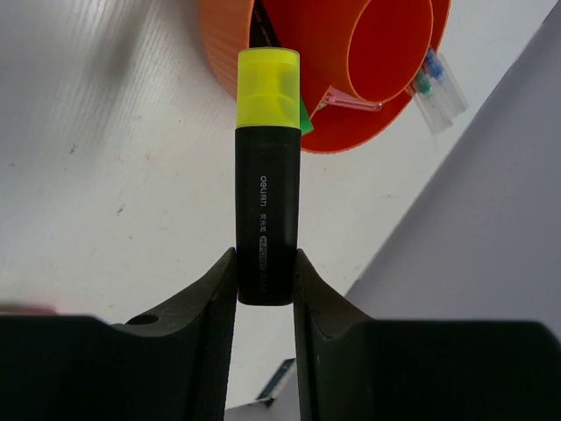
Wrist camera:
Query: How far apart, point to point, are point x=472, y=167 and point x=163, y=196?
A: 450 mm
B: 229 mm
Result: A
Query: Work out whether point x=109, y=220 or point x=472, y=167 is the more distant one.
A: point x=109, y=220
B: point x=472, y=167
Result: B
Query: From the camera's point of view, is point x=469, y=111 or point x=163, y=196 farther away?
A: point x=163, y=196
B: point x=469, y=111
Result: B
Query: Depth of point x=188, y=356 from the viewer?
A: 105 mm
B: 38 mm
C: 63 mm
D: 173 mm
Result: C
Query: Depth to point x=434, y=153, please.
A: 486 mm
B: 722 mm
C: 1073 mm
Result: A
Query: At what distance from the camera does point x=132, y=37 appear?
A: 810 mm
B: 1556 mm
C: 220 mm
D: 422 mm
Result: C
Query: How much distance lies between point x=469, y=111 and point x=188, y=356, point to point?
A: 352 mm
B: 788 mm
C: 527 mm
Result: C
